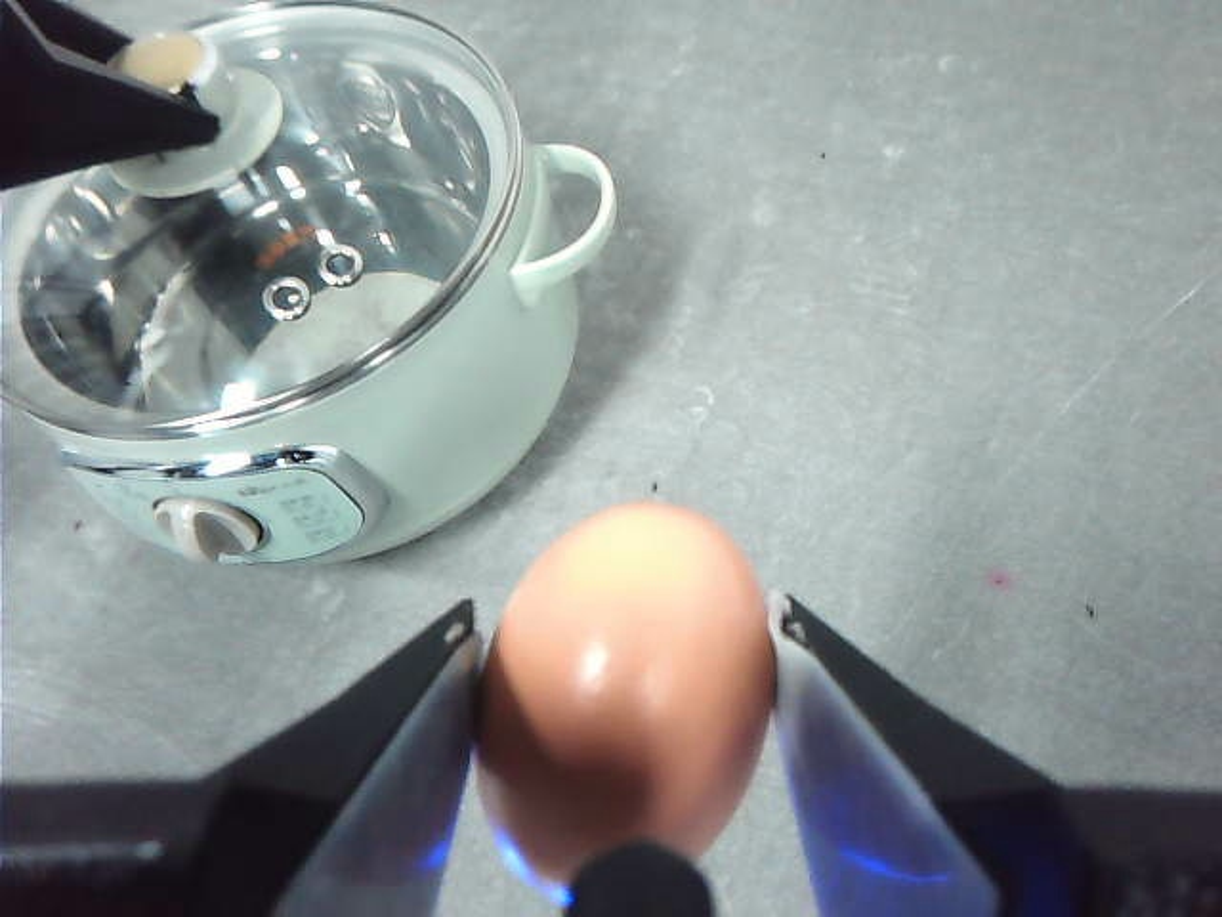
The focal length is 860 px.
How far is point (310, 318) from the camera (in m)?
0.468
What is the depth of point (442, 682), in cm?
10.4
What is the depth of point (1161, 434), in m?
0.404
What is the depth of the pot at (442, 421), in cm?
36.2
